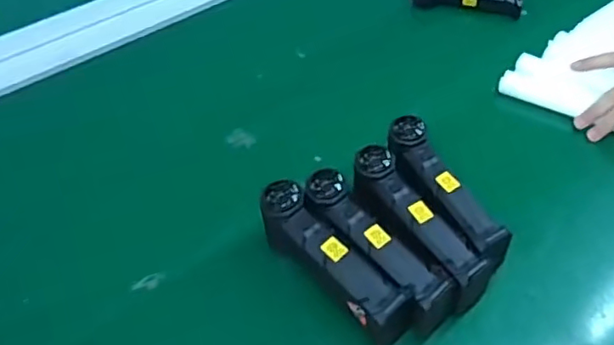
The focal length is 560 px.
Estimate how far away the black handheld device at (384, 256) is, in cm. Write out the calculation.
Edge pixels: (316, 171), (444, 319)
True size ≈ 16.8 cm
Apparent size = √((444 − 316)² + (319 − 171)²) = 196 px
Distance from the camera = focal length × true size / apparent size = 560 × 16.8 / 196 = 48.0 cm
